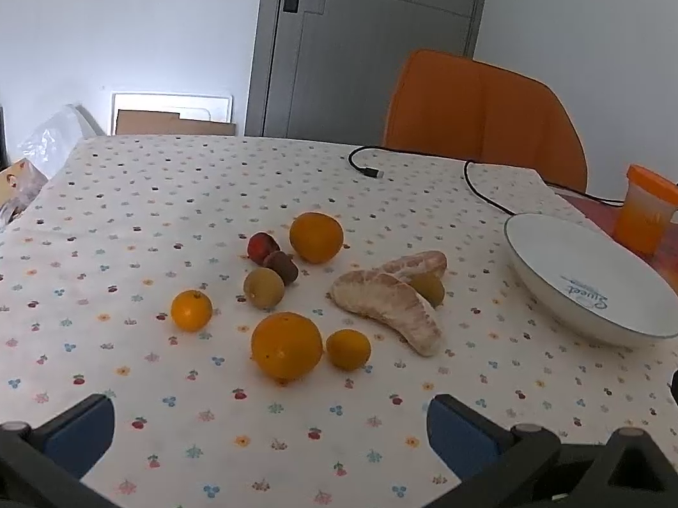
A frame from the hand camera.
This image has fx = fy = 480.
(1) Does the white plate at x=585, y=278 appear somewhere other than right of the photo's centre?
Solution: No.
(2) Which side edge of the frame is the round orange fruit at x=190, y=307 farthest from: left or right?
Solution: Right.
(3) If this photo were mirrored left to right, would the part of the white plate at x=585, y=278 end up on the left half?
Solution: Yes.
